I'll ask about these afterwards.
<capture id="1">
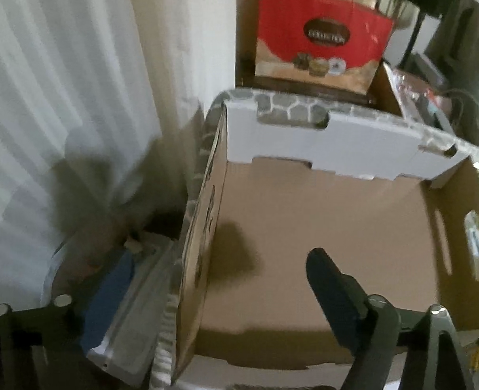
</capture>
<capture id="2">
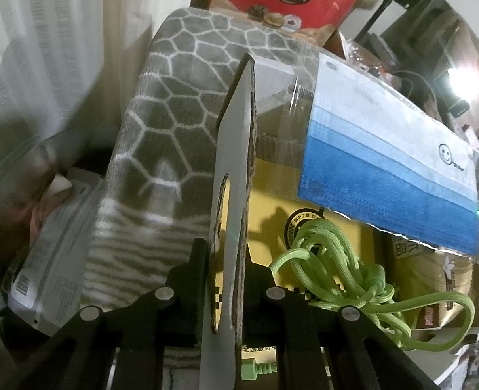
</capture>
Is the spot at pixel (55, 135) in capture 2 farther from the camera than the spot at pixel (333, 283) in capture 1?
Yes
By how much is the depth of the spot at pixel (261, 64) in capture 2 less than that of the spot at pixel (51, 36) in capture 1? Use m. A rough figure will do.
0.04
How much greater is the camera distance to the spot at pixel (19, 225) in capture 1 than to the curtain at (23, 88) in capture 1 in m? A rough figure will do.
0.06
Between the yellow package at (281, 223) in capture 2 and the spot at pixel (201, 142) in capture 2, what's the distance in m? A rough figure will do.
0.07
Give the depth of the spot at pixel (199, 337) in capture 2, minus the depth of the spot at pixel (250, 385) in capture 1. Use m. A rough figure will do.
-0.06
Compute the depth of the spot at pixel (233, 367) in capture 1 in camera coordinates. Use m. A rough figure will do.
0.13
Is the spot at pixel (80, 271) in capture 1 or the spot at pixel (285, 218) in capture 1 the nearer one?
spot at pixel (285, 218) in capture 1
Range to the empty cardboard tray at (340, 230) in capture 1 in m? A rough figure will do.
0.18
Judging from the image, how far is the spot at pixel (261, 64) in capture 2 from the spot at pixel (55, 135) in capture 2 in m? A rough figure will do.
0.39
